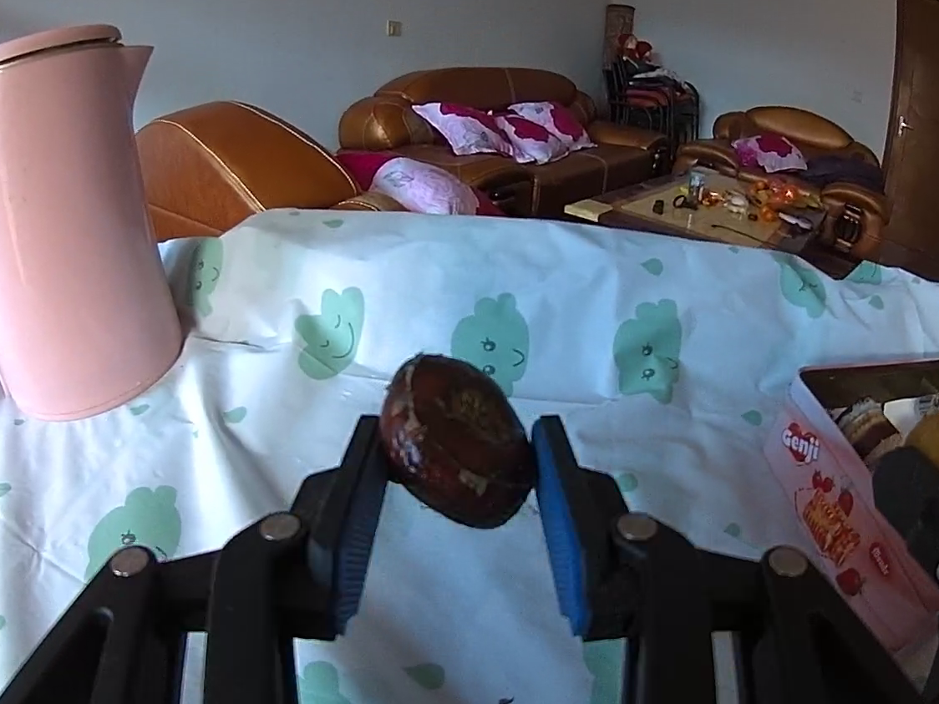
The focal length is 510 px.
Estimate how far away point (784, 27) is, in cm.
306.4
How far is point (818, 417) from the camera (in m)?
0.182
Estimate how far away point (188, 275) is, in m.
0.334
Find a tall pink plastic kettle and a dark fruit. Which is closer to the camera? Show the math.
Tall pink plastic kettle: pixel (25, 270), depth ≈ 20.1 cm
Dark fruit: pixel (453, 437), depth ≈ 10.3 cm
Comparison: 10.3 < 20.1
Answer: dark fruit
